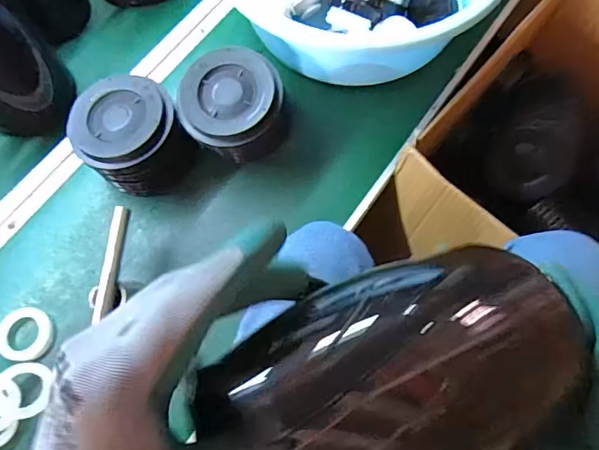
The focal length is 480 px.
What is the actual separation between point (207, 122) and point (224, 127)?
2.1cm

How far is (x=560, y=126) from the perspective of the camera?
668 mm

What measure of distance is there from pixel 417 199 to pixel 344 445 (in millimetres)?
413

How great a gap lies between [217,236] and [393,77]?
0.31 metres

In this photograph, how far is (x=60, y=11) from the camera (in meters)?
0.67

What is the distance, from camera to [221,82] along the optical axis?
56.2 cm

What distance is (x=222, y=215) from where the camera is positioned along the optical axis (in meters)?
0.59

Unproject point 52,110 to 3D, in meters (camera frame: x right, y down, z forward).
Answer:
(-0.338, -0.156, 0.654)

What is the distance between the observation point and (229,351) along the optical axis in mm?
210

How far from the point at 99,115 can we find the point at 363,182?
0.35 m

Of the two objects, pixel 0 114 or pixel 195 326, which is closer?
pixel 195 326

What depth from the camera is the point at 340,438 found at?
21.3 cm

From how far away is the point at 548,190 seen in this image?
0.69 m

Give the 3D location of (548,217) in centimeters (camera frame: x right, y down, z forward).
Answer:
(36.9, -1.1, 70.9)

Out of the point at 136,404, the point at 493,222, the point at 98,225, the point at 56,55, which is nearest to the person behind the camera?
the point at 136,404

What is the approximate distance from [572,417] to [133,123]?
0.50 meters

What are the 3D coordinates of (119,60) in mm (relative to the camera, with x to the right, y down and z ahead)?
(-267, -243, 713)

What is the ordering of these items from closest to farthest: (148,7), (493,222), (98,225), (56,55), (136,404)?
(136,404) < (493,222) < (98,225) < (56,55) < (148,7)

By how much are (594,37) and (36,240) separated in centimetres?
85.4

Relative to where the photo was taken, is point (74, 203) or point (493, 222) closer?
point (493, 222)

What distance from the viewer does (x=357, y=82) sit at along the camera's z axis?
631 mm

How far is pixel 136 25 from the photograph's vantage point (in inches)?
28.97

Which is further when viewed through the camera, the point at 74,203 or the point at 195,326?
the point at 74,203
